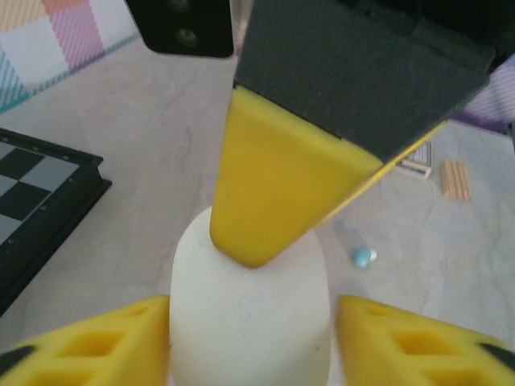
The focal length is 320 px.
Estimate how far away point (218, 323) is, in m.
0.08
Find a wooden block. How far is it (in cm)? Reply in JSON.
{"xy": [453, 173], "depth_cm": 42.0}
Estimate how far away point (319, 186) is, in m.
0.06
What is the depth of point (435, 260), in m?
0.34
